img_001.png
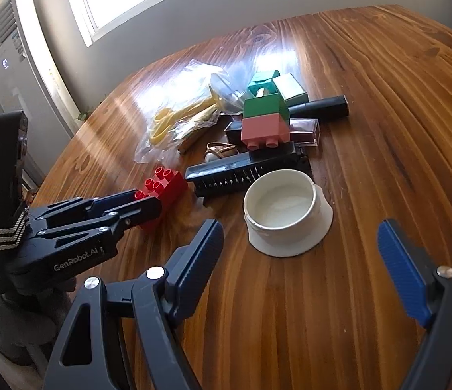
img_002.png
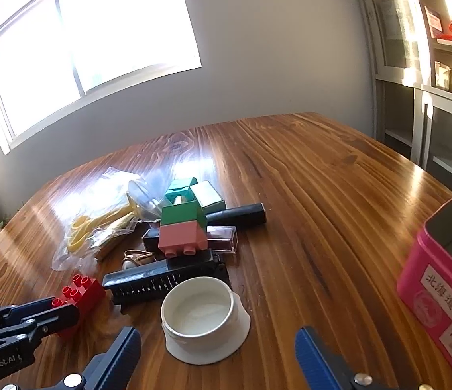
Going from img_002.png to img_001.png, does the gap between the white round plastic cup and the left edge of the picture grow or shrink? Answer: Grow
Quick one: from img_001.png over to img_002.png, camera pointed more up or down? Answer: Up
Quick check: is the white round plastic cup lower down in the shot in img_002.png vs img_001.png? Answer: Yes
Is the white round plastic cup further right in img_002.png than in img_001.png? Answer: No
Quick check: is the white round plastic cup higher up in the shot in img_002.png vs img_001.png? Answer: No
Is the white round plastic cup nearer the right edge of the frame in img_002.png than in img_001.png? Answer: No
